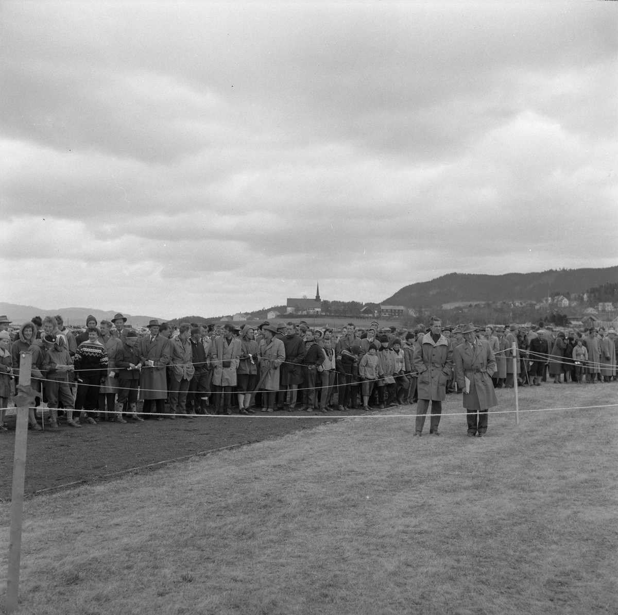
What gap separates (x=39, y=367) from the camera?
11.0 meters

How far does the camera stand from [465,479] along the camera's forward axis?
7926 mm

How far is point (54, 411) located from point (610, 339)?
844 inches

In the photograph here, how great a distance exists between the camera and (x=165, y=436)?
11.0 meters

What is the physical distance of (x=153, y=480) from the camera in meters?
7.68

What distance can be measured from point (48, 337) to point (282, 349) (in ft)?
18.2

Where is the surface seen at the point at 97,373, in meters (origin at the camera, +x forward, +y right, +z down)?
(12.07, -3.96, 1.23)

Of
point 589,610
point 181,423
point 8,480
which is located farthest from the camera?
point 181,423

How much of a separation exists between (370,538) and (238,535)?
1.17 meters

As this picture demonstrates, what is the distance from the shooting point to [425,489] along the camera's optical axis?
7414 millimetres

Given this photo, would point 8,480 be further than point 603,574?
Yes

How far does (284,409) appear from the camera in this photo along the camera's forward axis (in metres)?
15.4

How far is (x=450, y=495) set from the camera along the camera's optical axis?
7141 mm

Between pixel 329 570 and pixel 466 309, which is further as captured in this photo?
pixel 466 309

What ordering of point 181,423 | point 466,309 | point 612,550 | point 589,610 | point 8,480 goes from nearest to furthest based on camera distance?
point 589,610 → point 612,550 → point 8,480 → point 181,423 → point 466,309

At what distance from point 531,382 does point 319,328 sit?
8749mm

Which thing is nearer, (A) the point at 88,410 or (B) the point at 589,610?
(B) the point at 589,610

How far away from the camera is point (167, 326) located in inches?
528

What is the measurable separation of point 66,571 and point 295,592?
1.76 meters

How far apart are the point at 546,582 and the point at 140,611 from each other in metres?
2.91

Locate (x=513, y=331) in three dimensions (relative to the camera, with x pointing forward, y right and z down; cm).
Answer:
(2270, 718, 84)

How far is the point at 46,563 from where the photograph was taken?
198 inches

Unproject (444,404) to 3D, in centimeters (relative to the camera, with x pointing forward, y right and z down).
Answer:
(1639, 343, 245)
